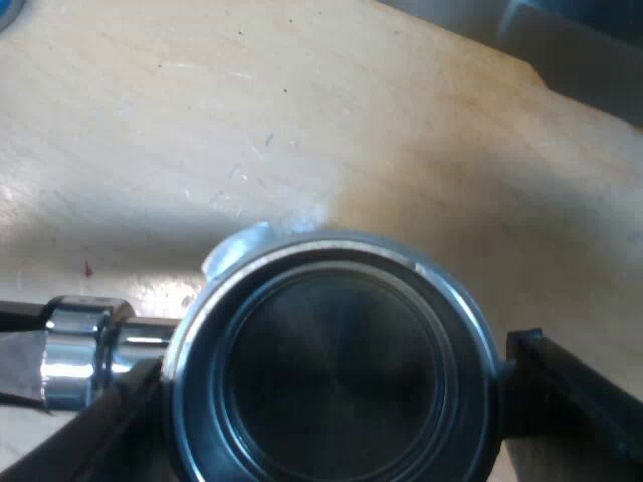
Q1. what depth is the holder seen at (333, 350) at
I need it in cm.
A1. 12.1 cm

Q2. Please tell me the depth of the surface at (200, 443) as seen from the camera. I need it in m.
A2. 0.106 m

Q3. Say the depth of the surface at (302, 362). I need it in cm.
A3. 12.1 cm

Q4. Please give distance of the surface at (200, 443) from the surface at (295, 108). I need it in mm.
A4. 130 mm

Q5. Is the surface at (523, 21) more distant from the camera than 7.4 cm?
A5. yes

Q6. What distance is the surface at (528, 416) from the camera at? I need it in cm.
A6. 10.3 cm

